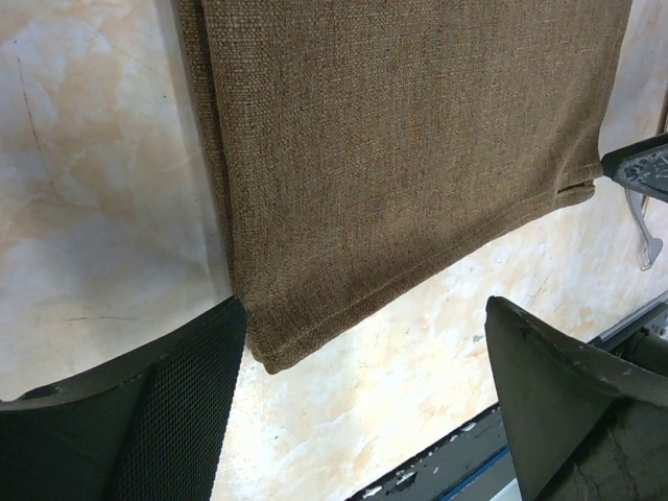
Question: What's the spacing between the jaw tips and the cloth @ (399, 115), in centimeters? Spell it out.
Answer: Eight centimetres.

